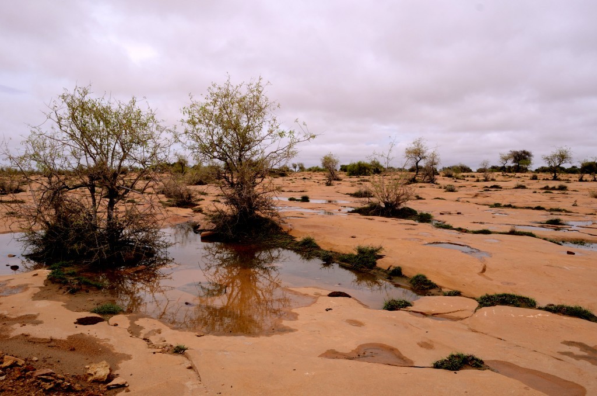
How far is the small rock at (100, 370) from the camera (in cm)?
367.8
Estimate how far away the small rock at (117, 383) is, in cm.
353.9
